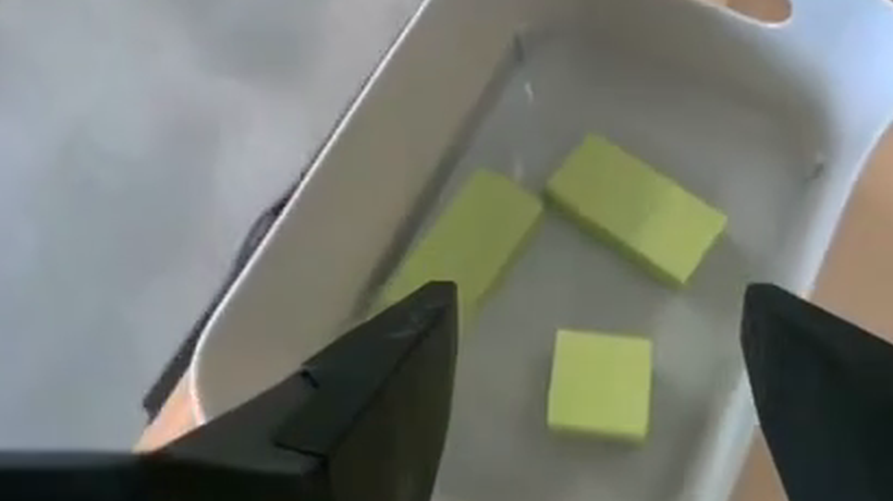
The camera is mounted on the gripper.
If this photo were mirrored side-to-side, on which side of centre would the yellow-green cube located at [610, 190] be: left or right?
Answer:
Left.
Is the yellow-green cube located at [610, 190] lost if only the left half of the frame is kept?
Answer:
Yes.
